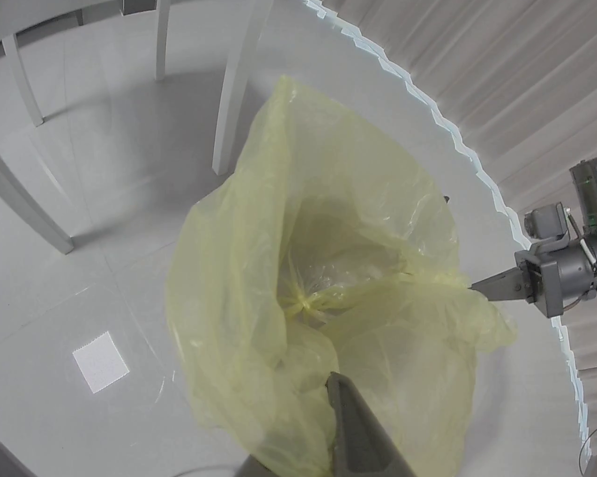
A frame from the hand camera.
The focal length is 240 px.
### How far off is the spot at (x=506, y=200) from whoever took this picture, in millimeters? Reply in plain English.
The spot at (x=506, y=200) sits 982 millimeters from the camera.

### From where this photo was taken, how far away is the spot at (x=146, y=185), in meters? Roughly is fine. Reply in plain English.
The estimated depth of the spot at (x=146, y=185) from the camera is 0.44 meters.

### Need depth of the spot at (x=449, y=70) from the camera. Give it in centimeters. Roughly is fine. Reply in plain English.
The range from the camera to the spot at (x=449, y=70) is 96 centimeters.

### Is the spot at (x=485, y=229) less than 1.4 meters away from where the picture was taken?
yes

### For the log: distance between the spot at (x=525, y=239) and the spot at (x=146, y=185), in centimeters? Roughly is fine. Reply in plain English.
Going straight from the spot at (x=525, y=239) to the spot at (x=146, y=185) covers 159 centimeters.

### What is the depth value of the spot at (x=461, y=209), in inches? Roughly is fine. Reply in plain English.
The spot at (x=461, y=209) has a depth from the camera of 32 inches.

